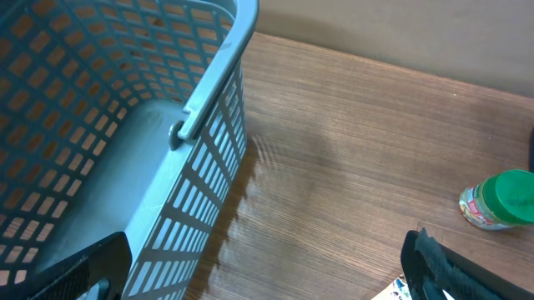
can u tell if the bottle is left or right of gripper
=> right
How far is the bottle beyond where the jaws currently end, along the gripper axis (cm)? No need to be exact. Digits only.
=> 20
